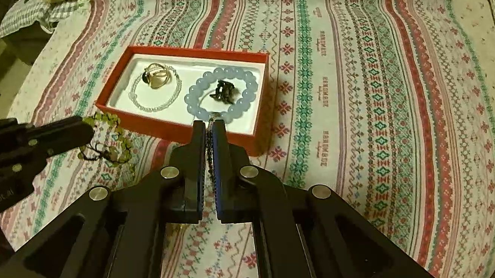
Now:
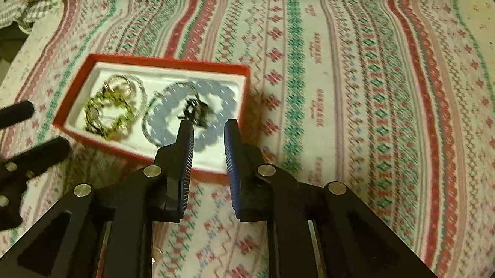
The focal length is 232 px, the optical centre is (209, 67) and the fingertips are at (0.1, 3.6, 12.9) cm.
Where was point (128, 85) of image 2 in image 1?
[164, 72]
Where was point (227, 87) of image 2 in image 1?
[250, 72]
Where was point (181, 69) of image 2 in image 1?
[209, 59]
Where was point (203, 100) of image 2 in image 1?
[231, 82]
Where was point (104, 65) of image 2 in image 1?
[141, 56]
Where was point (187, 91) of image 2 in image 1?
[217, 76]
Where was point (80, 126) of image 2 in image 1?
[120, 107]
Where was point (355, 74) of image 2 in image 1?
[355, 65]
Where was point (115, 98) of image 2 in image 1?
[153, 83]
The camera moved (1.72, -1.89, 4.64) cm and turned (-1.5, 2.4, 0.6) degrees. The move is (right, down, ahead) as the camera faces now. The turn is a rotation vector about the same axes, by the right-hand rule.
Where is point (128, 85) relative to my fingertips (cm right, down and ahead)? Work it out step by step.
In image 1: (164, 72)
Lens distortion: too large to triangulate
Depth ≈ 22.3 cm
Right of the camera ≈ -8.2 cm
Down from the camera ≈ 1.8 cm
Offset = (right, down, depth) - fingertips = (-8.2, 1.8, 22.3) - (0.1, 3.6, 12.9) = (-8.3, -1.8, 9.4) cm
Between the fingers? no
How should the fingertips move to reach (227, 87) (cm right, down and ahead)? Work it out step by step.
In image 1: (250, 72)
Lens distortion: small
With the camera's turn undone = (250, 72) rotated by (1.5, -2.4, -0.6) degrees = (240, 66)
Parallax in y = 66 - 87 = -21 px
Pixels from centre = 66 - 67 = -1 px
Depth = (focal length × move down - pixels from centre × move ahead) / parallax = (232 × (-1.89) - (-1) × 4.64) / (-21) = (-438.48 - (-4.64)) / (-21) = -433.84 / (-21) = 20.7 cm
Right of the camera = (x - centre x) × depth / focal length = (227 - 209) × 20.7 / 232 = 1.6 cm
Down from the camera = (y - centre y) × depth / focal length = (87 - 67) × 20.7 / 232 = 1.8 cm
Offset = (right, down, depth) - fingertips = (1.6, 1.8, 20.7) - (0.1, 3.6, 12.9) = (1.5, -1.8, 7.8) cm
Between the fingers? no
